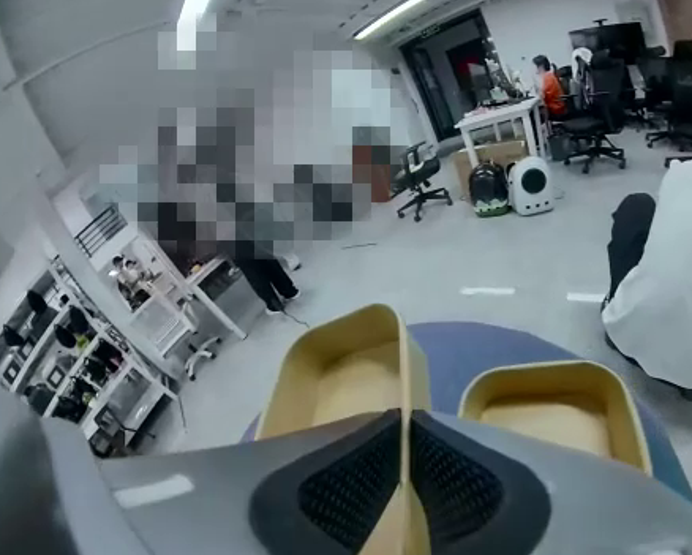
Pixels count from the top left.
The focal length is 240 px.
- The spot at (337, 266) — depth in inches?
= 95.5
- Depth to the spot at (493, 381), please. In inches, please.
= 5.7
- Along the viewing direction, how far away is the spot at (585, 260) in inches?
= 32.9
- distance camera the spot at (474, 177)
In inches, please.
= 62.3
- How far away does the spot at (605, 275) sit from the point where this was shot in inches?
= 27.5
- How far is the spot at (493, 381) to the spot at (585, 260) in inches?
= 51.2
